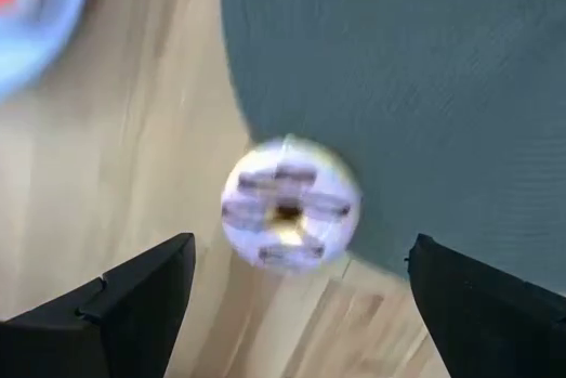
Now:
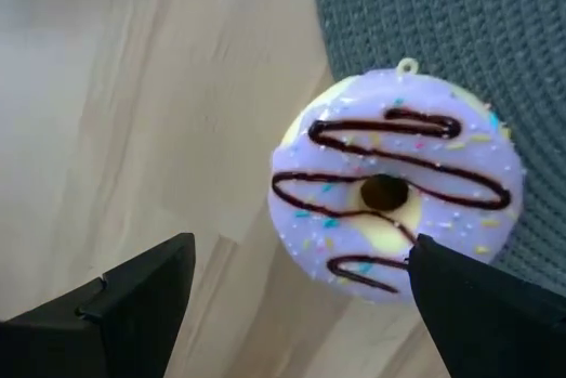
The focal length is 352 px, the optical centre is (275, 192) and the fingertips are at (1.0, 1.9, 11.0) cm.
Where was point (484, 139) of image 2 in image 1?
[331, 178]
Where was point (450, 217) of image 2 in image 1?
[322, 220]
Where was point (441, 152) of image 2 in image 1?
[310, 186]
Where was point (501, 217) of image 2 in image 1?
[346, 220]
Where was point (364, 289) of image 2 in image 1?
[282, 270]
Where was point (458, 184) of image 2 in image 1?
[323, 202]
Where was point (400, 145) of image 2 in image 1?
[289, 184]
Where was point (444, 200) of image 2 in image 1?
[316, 212]
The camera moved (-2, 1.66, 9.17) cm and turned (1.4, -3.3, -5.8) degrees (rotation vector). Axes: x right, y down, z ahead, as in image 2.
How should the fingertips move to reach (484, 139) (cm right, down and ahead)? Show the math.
Match in image 1: (331, 178)
Lens distortion: small
Corrected for the turn = (331, 178) rotated by (-1.4, 3.3, 5.8) degrees = (353, 193)
Parallax in x = 353 - 484 = -131 px
Pixels from centre = 353 - 275 = 78 px
Depth = (focal length · move right - pixels from centre · move ahead) / parallax = (352 · (-2) - 78 · 9.17) / (-131) = (-704 - 715.26) / (-131) = -1419.26 / (-131) = 10.8 cm
Right of the camera = (x - centre x) · depth / focal length = (484 - 275) · 10.8 / 352 = 6.4 cm
Down from the camera = (y - centre y) · depth / focal length = (139 - 192) · 10.8 / 352 = -1.6 cm
From the fingertips = (right, down, depth) - fingertips = (6.4, -1.6, 10.8) - (1.0, 1.9, 11.0) = (5.4, -3.5, -0.2) cm
If I closed now, would that point be between the fingertips? no
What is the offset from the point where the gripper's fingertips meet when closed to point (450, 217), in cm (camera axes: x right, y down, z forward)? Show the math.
Match in image 1: (322, 220)
Lens distortion: small
Corrected for the turn = (322, 220) rotated by (-1.4, 3.3, 5.8) degrees = (339, 235)
Parallax in x = 339 - 450 = -111 px
Pixels from centre = 339 - 275 = 64 px
Depth = (focal length · move right - pixels from centre · move ahead) / parallax = (352 · (-2) - 64 · 9.17) / (-111) = (-704 - 586.88) / (-111) = -1290.88 / (-111) = 11.6 cm
Right of the camera = (x - centre x) · depth / focal length = (450 - 275) · 11.6 / 352 = 5.8 cm
Down from the camera = (y - centre y) · depth / focal length = (217 - 192) · 11.6 / 352 = 0.8 cm
From the fingertips = (right, down, depth) - fingertips = (5.8, 0.8, 11.6) - (1.0, 1.9, 11.0) = (4.8, -1.1, 0.6) cm
If I closed now, would that point be between the fingertips? maybe
